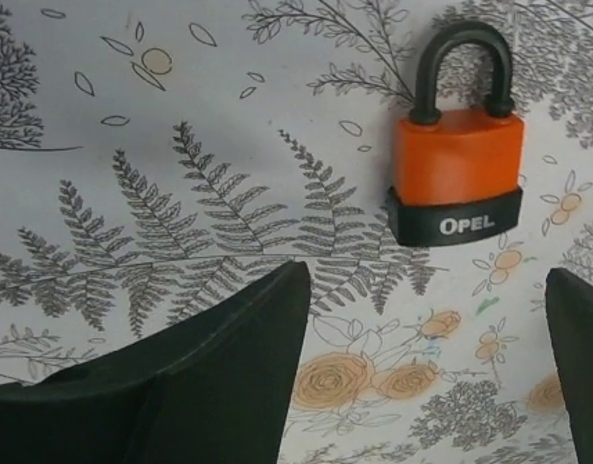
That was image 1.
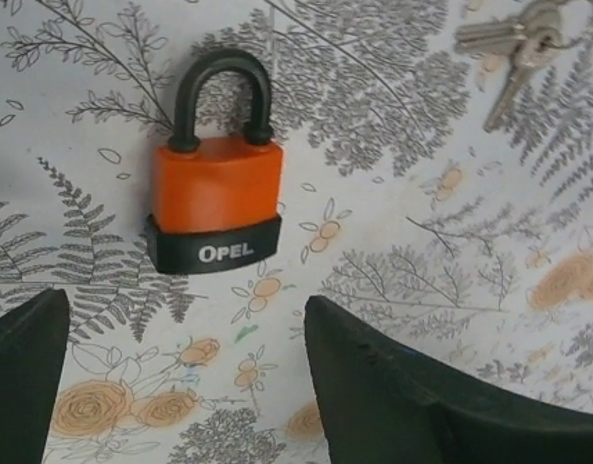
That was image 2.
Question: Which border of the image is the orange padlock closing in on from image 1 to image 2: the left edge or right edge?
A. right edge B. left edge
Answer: B.

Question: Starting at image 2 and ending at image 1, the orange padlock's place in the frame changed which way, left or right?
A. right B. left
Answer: A.

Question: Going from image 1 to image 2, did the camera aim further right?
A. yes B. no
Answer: A.

